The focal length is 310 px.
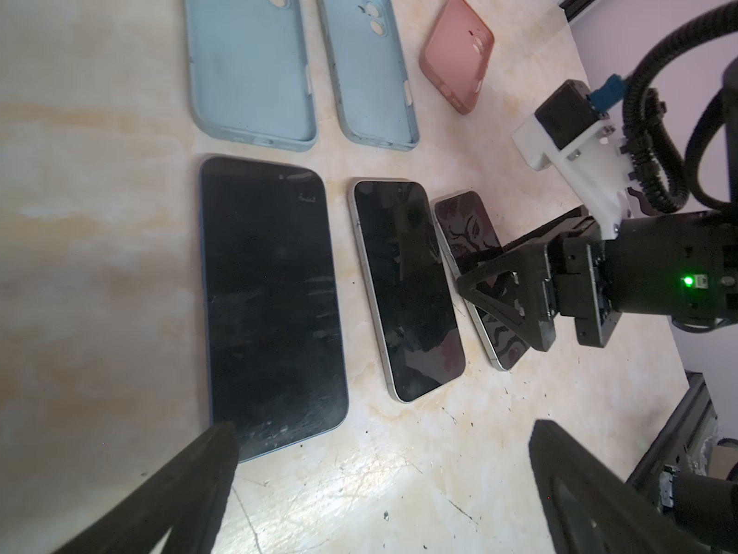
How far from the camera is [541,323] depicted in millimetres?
192

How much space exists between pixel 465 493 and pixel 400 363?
10.2cm

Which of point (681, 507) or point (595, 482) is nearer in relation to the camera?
point (595, 482)

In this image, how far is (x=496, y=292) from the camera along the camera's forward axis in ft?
0.76

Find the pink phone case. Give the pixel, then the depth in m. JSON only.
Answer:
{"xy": [457, 56], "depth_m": 0.335}

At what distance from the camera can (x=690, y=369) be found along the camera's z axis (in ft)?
1.83

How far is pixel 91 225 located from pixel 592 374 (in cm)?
45.1

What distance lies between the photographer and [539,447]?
0.09 meters

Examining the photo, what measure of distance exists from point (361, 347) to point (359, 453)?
5.7 centimetres

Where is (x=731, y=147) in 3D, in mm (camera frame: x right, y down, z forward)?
(156, -52, 123)

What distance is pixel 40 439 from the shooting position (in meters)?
0.13

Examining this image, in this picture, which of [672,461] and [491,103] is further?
[672,461]

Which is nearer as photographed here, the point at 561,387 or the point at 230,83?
the point at 230,83

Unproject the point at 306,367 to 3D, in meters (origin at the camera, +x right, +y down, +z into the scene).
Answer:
(-0.034, 0.046, 0.175)

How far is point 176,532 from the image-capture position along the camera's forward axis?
0.253 feet

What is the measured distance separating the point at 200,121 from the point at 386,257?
0.14 meters

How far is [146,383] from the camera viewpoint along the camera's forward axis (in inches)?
5.70

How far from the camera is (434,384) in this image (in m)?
0.22
